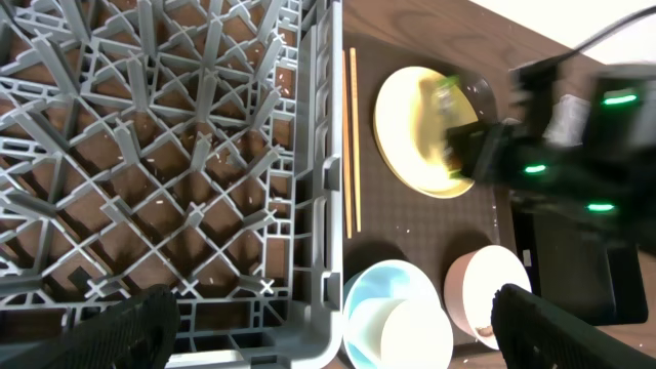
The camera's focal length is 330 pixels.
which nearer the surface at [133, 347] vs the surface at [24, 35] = The surface at [133, 347].
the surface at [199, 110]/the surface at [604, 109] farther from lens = The surface at [199, 110].
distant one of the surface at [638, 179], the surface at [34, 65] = The surface at [34, 65].
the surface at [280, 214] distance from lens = 342 millimeters.
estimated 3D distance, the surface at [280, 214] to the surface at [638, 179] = 292 millimeters.
